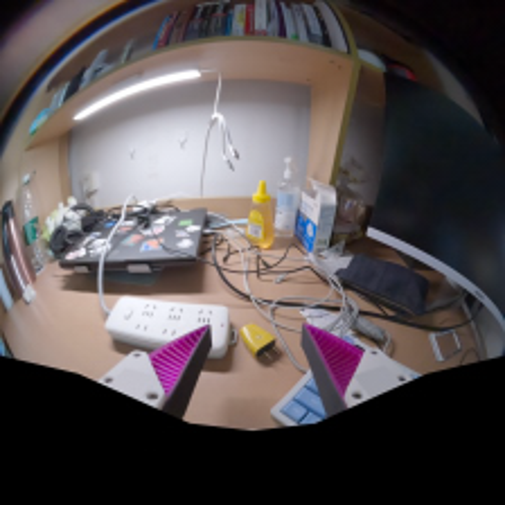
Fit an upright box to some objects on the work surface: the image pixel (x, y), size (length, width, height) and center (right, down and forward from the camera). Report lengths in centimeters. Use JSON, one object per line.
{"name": "yellow plug adapter", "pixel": [258, 339], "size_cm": [4.0, 3.0, 2.2], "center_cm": [0.5, 11.2, 23.5]}

